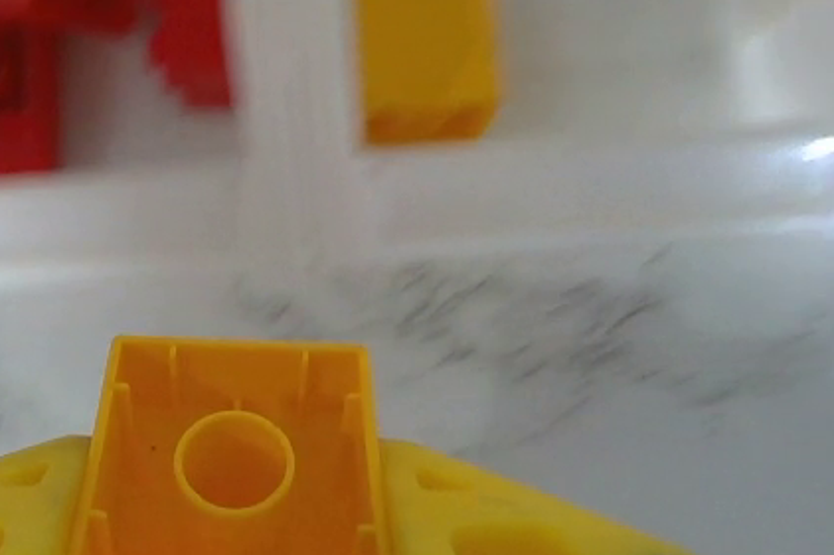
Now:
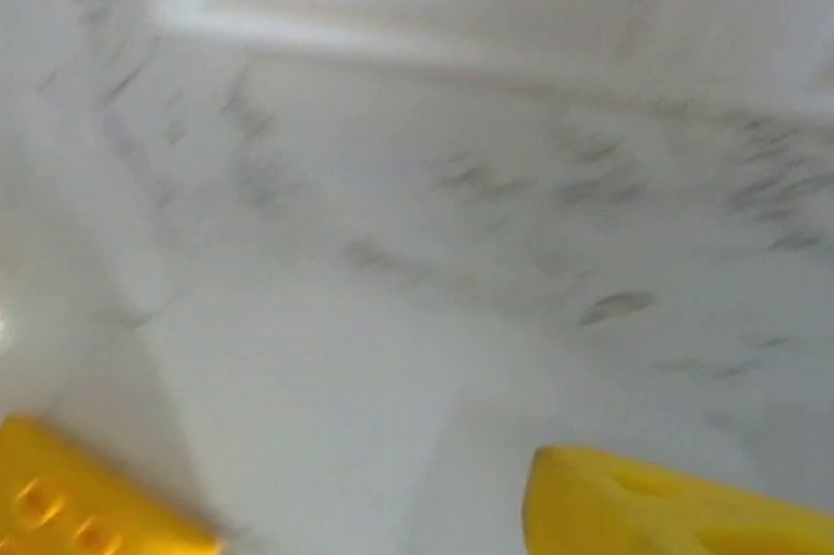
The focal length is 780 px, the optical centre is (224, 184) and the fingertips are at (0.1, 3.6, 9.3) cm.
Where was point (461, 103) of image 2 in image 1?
[148, 297]
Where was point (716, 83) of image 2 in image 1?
[316, 250]
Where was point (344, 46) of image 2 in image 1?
[11, 282]
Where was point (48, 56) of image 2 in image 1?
out of view
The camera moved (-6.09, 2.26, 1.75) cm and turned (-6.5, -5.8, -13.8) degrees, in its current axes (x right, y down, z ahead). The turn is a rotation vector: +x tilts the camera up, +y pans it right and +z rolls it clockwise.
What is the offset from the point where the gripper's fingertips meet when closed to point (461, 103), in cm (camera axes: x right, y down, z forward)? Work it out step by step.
In image 1: (148, 297)
Lens distortion: small
Corrected for the turn = (148, 297) rotated by (6.5, 5.8, 13.8) degrees = (213, 196)
Shift in x = 213 - 461 = -248 px
Pixels from centre = 213 - 224 = -11 px
Depth = (focal length * move right - pixels from centre * move ahead) / shift = (780 * (-6.09) - (-11) * 1.75) / (-248) = (-4750.2 - (-19.25)) / (-248) = -4730.95 / (-248) = 19.1 cm
Right of the camera = (x - centre x) * depth / focal length = (461 - 224) * 19.1 / 780 = 5.8 cm
Down from the camera = (y - centre y) * depth / focal length = (103 - 184) * 19.1 / 780 = -2.0 cm
Offset = (right, down, depth) - fingertips = (5.8, -2.0, 19.1) - (0.1, 3.6, 9.3) = (5.7, -5.6, 9.8) cm
Between the fingers? no
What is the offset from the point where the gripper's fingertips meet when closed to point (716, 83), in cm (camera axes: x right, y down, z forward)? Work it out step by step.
In image 1: (316, 250)
Lens distortion: small
Corrected for the turn = (316, 250) rotated by (6.5, 5.8, 13.8) degrees = (388, 192)
Shift in x = 388 - 716 = -328 px
Pixels from centre = 388 - 224 = 164 px
Depth = (focal length * move right - pixels from centre * move ahead) / shift = (780 * (-6.09) - 164 * 1.75) / (-328) = (-4750.2 - 287) / (-328) = -5037.2 / (-328) = 15.4 cm
Right of the camera = (x - centre x) * depth / focal length = (716 - 224) * 15.4 / 780 = 9.7 cm
Down from the camera = (y - centre y) * depth / focal length = (83 - 184) * 15.4 / 780 = -2.0 cm
Offset = (right, down, depth) - fingertips = (9.7, -2.0, 15.4) - (0.1, 3.6, 9.3) = (9.6, -5.6, 6.1) cm
Between the fingers? no
